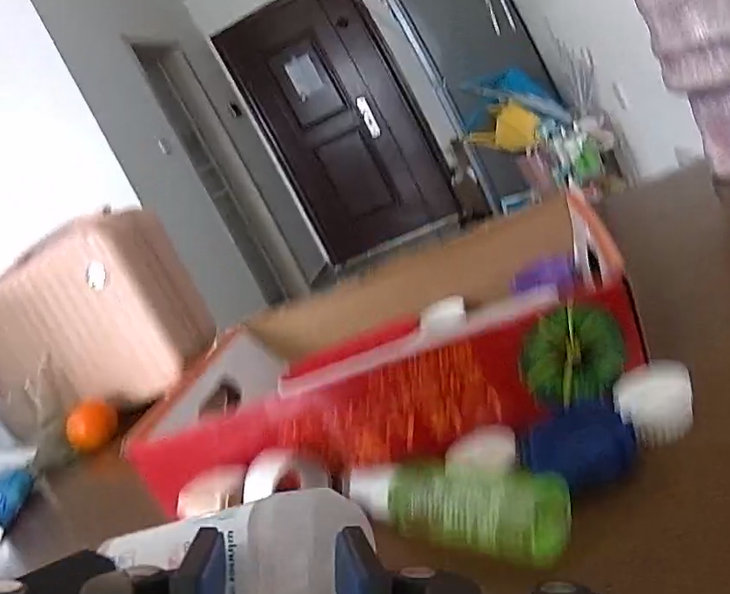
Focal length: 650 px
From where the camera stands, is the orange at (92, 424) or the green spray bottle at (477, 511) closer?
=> Depth-wise, of the orange at (92, 424) and the green spray bottle at (477, 511), the nearer is the green spray bottle.
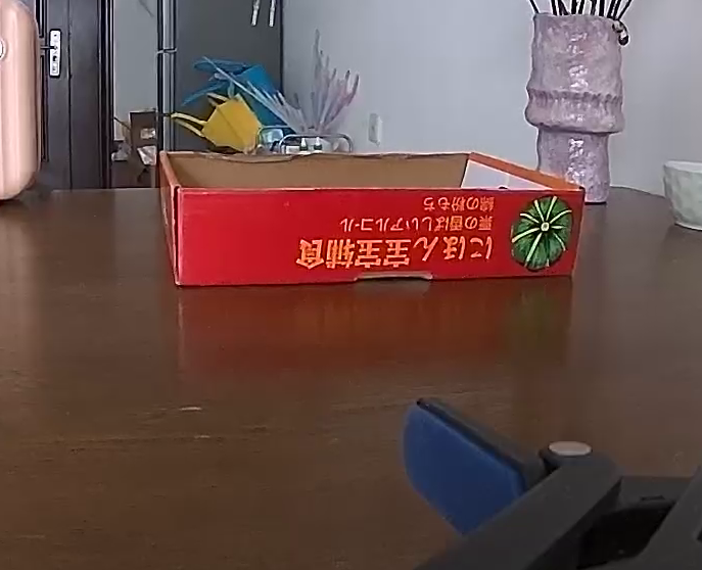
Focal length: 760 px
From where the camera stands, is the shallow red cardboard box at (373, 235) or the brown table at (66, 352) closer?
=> Depth-wise, of the shallow red cardboard box at (373, 235) and the brown table at (66, 352), the nearer is the brown table.
